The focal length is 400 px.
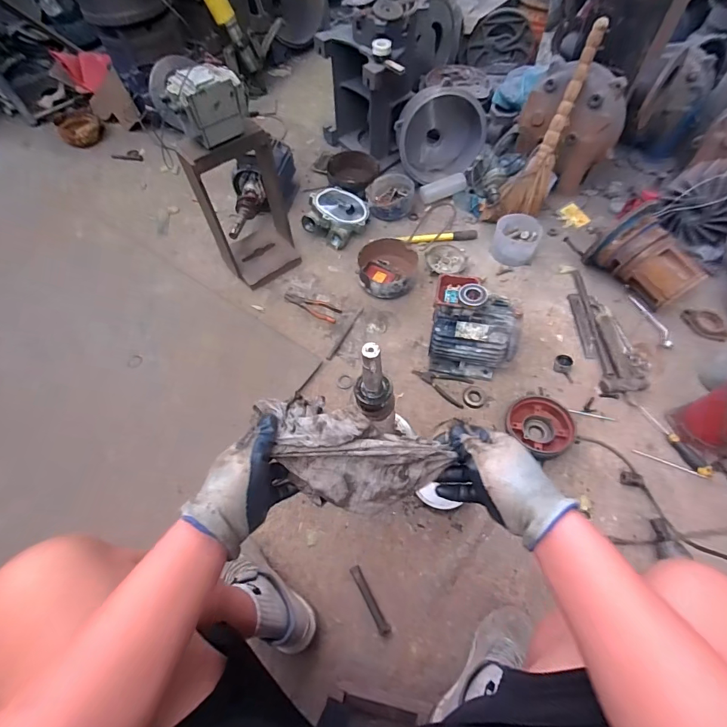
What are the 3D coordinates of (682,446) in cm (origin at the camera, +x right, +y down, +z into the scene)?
(82.7, 21.4, 104.7)

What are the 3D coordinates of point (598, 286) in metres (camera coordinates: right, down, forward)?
(0.796, -0.262, 1.369)

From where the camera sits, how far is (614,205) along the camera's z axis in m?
1.602

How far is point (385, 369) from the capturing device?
117.9 centimetres

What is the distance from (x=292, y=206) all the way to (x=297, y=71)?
1073 millimetres

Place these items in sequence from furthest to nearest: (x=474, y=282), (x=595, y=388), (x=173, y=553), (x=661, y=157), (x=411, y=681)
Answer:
(x=661, y=157) → (x=595, y=388) → (x=474, y=282) → (x=411, y=681) → (x=173, y=553)

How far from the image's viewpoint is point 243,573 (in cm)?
78.7

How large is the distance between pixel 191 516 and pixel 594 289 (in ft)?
4.624

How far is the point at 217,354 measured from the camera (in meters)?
1.207

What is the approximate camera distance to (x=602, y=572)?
347 millimetres

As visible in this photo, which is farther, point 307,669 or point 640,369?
point 640,369

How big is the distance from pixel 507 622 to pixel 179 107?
1319mm

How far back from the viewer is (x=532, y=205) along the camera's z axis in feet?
4.719

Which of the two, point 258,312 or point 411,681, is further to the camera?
point 258,312

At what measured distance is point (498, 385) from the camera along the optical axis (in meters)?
1.165

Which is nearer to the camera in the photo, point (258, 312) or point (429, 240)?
point (258, 312)

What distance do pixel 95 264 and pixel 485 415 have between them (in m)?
1.310

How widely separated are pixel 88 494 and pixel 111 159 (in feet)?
4.733

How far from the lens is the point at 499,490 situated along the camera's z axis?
16.23 inches

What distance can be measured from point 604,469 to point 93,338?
1.458 m

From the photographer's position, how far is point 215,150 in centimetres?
101.4

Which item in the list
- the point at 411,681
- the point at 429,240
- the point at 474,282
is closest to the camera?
the point at 411,681

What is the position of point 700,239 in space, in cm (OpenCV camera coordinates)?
(124.6, -45.8, 149.3)
